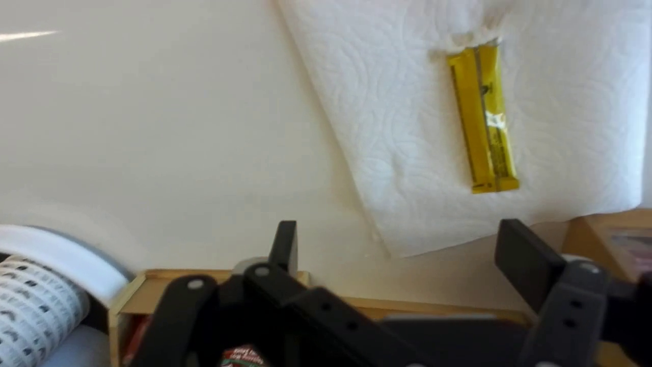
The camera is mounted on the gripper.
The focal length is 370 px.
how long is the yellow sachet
Probably 9.3 cm.

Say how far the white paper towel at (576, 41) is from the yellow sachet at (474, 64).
Approximately 5.2 cm.

